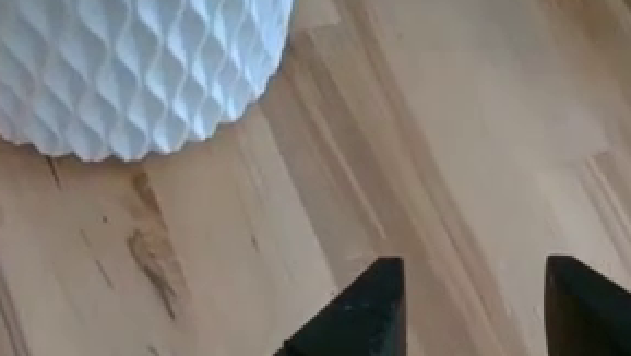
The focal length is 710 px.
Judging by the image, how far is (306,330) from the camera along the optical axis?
0.260ft

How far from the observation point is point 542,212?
25.9 centimetres

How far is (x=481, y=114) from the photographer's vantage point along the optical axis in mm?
273

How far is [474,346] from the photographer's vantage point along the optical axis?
0.236 m

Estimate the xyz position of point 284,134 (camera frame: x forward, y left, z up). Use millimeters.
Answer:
(259, 10, 16)

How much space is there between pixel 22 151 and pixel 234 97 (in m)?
0.071

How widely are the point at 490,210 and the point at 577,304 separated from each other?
176 millimetres

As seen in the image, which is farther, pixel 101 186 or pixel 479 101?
pixel 479 101

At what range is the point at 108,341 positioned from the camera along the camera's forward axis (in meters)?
0.223

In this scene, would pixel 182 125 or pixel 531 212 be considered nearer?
pixel 182 125

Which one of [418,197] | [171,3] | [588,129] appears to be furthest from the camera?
[588,129]

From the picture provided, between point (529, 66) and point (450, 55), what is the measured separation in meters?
0.034

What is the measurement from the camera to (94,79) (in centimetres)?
19.5

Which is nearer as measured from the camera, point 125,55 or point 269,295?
point 125,55

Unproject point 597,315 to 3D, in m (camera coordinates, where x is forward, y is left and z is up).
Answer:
(0.080, -0.033, -0.016)

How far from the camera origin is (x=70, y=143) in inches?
8.97

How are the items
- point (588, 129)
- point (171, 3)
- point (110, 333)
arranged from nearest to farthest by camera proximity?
point (171, 3)
point (110, 333)
point (588, 129)

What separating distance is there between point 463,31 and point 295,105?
0.264ft

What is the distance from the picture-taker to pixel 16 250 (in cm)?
23.1

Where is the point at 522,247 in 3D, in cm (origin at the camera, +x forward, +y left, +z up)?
(25.2, -7.6, -2.6)

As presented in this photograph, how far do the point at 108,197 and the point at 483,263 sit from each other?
0.422ft

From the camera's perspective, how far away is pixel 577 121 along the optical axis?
0.278 m

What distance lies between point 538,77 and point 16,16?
0.196m
